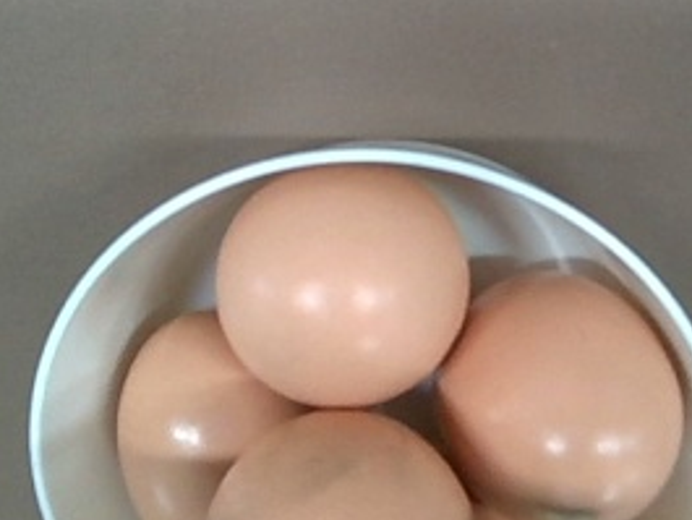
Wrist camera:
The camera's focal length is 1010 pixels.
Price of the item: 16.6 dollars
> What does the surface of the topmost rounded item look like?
It is smooth and slightly shiny, with bright spots of reflected light.
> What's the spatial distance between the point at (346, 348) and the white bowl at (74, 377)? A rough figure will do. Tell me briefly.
Straight-line distance, the point at (346, 348) to the white bowl at (74, 377): 5 centimetres.
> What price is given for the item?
16.6 dollars
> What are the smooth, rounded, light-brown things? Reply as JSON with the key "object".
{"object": "eggs"}
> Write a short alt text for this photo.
Several brown eggs sit in a round white bowl on a plain grey-brown surface.
